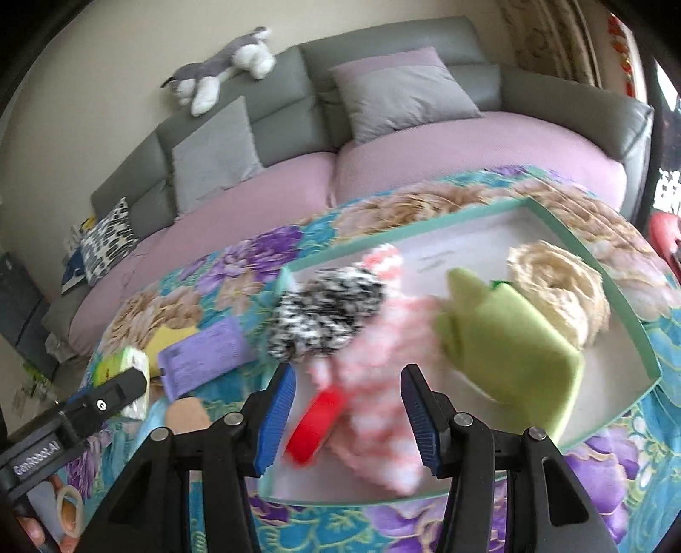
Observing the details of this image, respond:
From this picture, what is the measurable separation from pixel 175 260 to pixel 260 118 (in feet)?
2.213

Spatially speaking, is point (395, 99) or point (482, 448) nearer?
point (482, 448)

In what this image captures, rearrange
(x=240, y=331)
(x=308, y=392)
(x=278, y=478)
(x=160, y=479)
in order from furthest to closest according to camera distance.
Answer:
1. (x=240, y=331)
2. (x=308, y=392)
3. (x=278, y=478)
4. (x=160, y=479)

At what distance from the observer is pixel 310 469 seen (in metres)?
0.158

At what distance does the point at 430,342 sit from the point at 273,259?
259 millimetres

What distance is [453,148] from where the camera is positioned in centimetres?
44.8

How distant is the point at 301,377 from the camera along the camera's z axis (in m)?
0.214

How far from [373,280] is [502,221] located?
0.607 feet

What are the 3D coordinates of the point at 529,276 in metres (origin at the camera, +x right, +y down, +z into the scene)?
(0.120, -0.016, 0.140)

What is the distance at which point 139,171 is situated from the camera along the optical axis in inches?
36.29

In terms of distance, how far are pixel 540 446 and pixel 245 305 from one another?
319 mm

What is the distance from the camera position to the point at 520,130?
0.436m

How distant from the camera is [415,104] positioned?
22.79 inches

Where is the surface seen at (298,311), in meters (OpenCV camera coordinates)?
(-0.032, 0.007, 0.176)

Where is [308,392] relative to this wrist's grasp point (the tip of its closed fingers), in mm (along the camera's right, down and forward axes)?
(-31, 39, 74)

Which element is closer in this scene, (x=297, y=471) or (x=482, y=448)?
(x=482, y=448)

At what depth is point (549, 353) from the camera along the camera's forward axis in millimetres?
95

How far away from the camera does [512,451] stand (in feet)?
0.199

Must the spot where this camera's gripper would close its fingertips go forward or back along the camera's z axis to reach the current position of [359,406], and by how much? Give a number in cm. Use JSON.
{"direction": "forward", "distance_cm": 3.1}

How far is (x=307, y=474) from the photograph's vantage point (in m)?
0.156

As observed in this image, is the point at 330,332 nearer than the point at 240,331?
Yes

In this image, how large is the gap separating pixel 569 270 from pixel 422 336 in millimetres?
120

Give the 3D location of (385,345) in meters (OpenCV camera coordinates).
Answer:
(0.029, 0.032, 0.185)

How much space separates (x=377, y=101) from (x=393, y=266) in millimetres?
666

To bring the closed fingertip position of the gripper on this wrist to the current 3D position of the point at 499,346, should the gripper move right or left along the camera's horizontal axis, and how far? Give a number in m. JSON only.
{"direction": "right", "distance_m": 0.079}

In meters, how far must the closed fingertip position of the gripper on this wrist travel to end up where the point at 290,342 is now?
0.060

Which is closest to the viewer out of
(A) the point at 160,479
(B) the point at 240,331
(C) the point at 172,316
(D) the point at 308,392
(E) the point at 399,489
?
(A) the point at 160,479
